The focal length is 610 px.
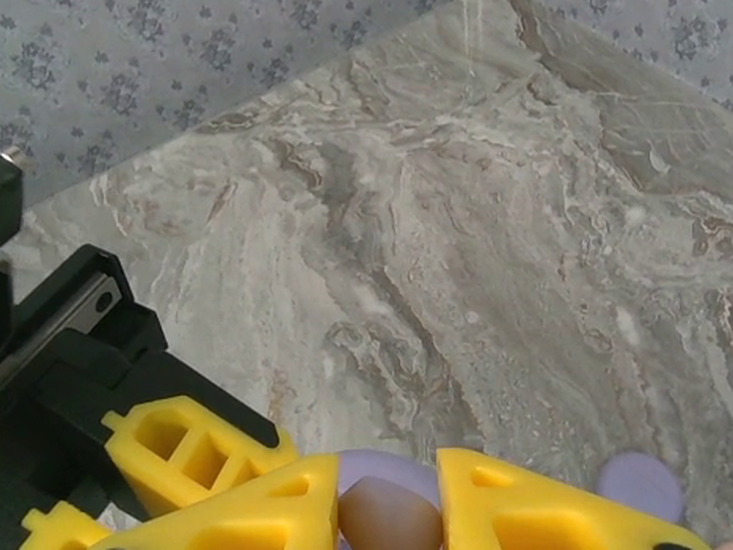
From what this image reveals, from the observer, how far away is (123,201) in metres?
0.594

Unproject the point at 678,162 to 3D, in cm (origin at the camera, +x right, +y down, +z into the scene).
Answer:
(28.2, -10.1, 53.9)

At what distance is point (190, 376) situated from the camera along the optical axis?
0.493 feet

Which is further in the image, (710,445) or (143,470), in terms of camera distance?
(710,445)

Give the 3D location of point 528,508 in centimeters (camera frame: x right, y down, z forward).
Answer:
(1.9, 2.7, 7.2)

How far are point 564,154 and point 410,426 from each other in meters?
0.297

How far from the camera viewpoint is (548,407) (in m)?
0.423

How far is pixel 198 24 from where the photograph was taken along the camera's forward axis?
644mm

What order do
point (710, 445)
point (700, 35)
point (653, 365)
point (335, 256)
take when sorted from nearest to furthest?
point (710, 445) → point (653, 365) → point (335, 256) → point (700, 35)

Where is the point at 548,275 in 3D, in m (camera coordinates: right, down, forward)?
(0.146, 0.000, 0.486)

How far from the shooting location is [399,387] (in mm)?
447

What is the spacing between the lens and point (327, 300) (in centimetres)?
49.8

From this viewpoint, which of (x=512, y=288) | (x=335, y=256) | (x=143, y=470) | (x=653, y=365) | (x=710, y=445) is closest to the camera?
(x=143, y=470)

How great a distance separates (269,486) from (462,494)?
25mm

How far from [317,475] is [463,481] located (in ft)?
0.064

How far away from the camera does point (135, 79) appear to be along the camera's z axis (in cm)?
64.7

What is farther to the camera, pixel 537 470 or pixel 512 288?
pixel 512 288

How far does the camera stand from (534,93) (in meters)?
0.617

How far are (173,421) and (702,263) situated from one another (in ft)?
1.496

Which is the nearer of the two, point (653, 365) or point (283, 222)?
point (653, 365)

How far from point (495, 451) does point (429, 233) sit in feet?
0.638

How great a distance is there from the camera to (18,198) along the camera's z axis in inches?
4.48

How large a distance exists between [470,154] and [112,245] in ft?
1.119
